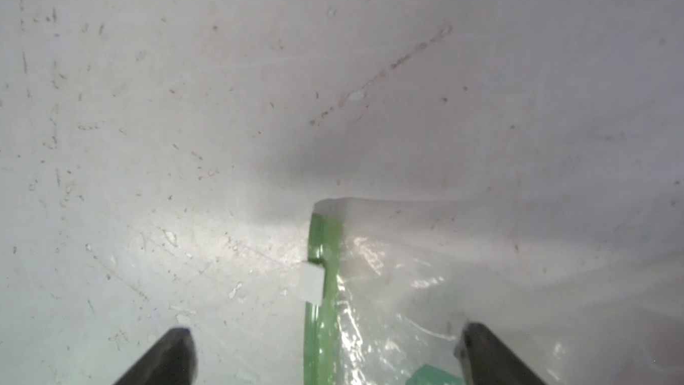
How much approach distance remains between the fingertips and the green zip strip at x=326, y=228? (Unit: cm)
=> It's 4.1 centimeters.
